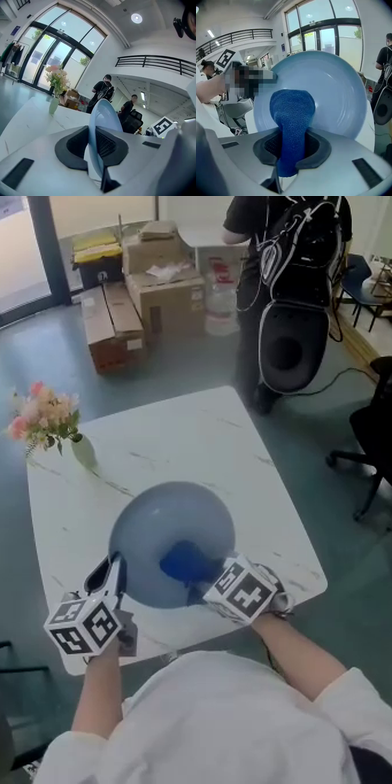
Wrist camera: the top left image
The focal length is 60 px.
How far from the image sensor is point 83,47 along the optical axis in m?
2.14

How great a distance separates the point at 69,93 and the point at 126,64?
3172mm

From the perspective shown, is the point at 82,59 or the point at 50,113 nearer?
the point at 50,113

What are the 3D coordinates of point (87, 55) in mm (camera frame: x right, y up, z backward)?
(-461, 2084, -2425)

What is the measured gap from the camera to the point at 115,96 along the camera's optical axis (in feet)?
14.18

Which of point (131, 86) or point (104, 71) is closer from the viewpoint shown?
point (104, 71)

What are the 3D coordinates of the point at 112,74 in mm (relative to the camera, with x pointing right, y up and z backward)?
(768, 1276, -2973)

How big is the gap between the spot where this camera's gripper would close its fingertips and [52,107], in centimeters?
36.1

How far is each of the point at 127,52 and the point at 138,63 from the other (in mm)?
1226

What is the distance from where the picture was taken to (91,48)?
239.8 centimetres

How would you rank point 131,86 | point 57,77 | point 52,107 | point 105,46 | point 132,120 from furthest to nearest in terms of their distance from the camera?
point 131,86
point 105,46
point 132,120
point 52,107
point 57,77

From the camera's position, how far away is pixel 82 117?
0.56 meters

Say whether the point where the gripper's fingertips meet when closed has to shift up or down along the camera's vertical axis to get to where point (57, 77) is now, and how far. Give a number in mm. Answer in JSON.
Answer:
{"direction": "up", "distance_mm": 162}

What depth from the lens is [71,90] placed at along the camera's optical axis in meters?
2.03

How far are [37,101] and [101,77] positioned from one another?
288.6 centimetres

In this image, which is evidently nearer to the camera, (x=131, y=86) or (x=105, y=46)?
(x=105, y=46)

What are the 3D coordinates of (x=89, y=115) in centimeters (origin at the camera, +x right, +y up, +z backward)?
(-10.7, -22.0, -71.8)

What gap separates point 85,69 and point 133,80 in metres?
2.53

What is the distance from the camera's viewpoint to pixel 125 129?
1335mm

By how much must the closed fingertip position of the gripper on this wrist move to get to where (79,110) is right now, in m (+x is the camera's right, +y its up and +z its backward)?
(-0.655, -0.397, -1.918)

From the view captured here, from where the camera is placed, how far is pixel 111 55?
9.263ft

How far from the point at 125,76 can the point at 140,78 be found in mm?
694

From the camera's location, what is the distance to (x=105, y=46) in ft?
8.12

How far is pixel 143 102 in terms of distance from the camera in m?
4.69

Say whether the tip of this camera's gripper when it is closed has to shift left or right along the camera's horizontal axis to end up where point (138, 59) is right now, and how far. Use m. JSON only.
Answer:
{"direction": "right", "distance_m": 2.042}

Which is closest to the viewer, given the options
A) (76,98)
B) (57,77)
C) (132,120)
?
(57,77)

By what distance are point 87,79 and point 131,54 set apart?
2.90 m
